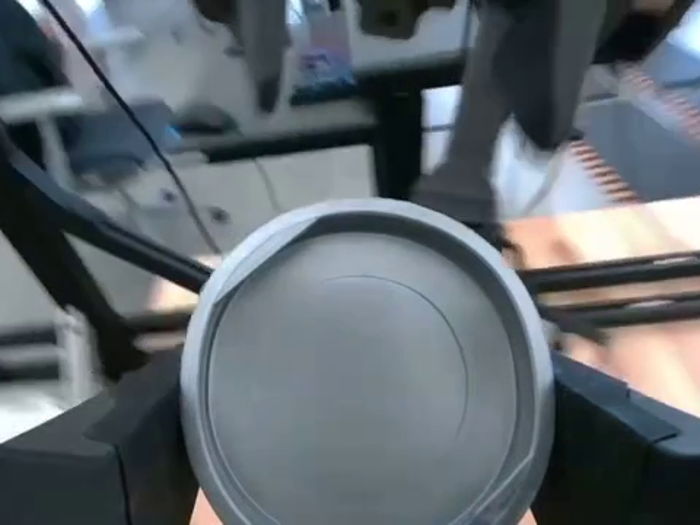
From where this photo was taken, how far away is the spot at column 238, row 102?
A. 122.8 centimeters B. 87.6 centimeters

B.

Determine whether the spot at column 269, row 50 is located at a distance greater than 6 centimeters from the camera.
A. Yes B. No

A.

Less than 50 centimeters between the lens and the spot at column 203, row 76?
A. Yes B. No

B.

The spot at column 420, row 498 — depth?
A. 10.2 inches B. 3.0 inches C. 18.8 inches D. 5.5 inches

B.

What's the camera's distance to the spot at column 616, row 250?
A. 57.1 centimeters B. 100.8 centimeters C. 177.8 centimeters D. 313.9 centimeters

A.

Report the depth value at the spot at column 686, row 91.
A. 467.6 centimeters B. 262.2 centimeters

B.

